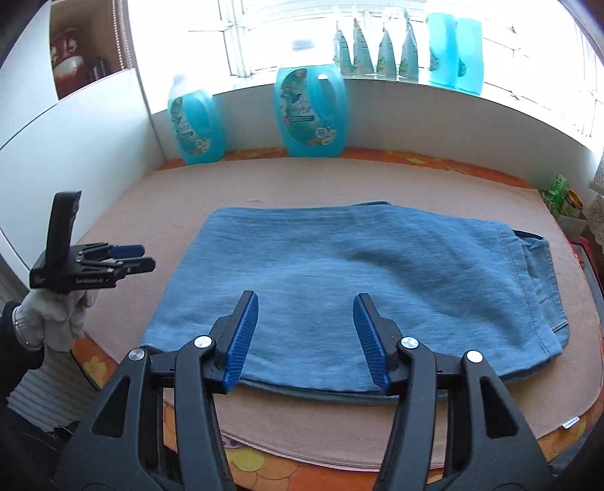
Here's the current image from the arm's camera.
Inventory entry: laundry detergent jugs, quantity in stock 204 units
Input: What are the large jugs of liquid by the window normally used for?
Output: They look like laundry product jugs, normally used when washing clothes.
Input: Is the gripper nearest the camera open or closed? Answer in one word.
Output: Open
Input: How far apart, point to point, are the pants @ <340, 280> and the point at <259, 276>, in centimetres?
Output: 9.4 centimetres
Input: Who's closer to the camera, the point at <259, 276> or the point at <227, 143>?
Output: The point at <259, 276>
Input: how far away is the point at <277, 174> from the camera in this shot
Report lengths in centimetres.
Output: 47.2 centimetres
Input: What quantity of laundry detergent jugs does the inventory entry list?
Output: 204 units
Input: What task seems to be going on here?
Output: A piece of denim clothing is being folded on a table.
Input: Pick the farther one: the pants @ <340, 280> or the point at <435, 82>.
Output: The point at <435, 82>
